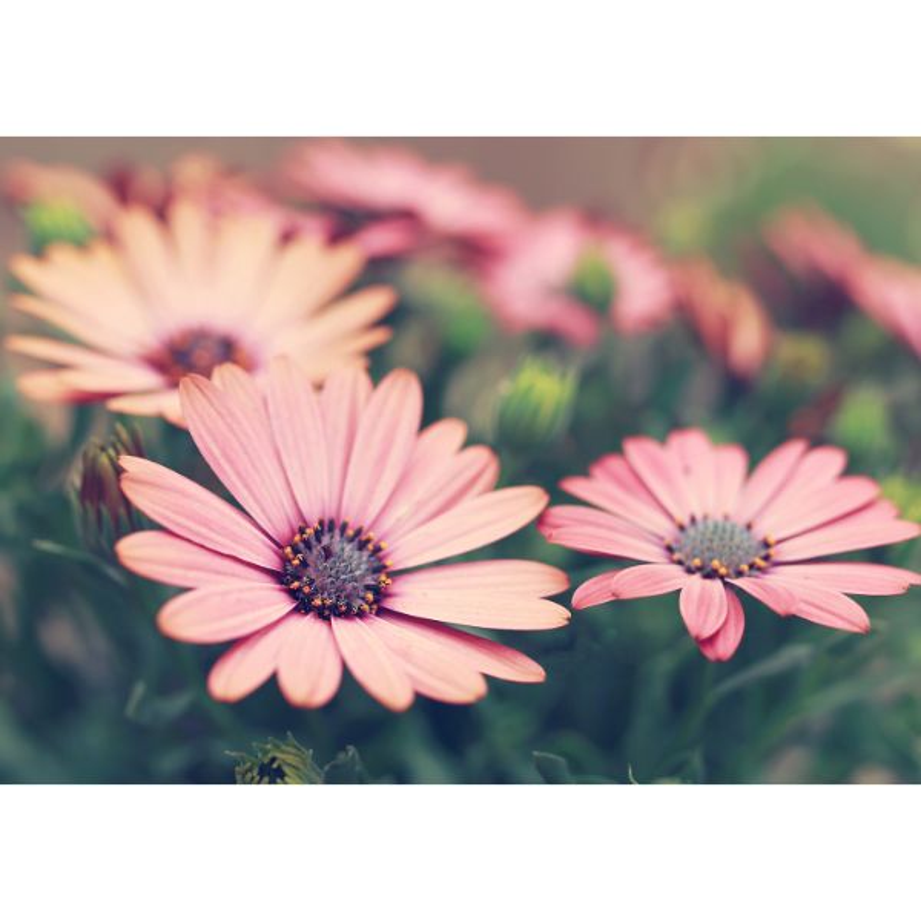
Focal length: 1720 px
A grasp on the soft focus flower located at 338,542 requires a jaw opening of about 6.2 centimetres.
Measured end to end, the green flower bud located at 105,488 is approximately 1.7 centimetres.
The disc floret located at 335,570 measures 1.5 centimetres across.
